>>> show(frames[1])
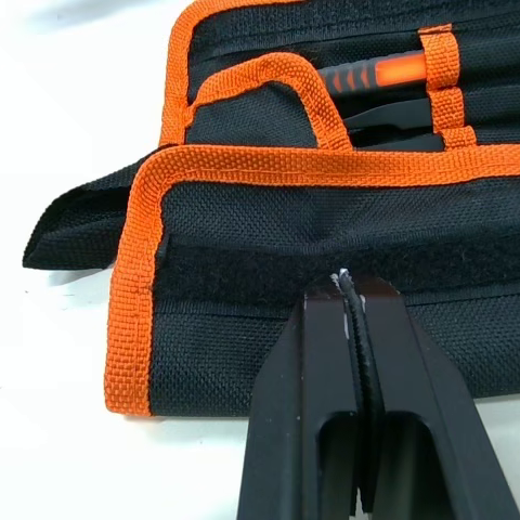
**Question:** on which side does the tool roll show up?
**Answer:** right

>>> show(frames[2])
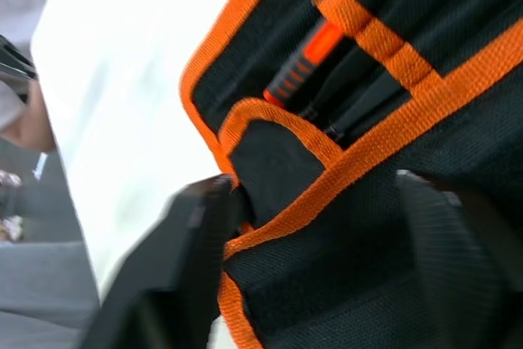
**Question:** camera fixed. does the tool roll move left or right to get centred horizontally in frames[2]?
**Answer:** left

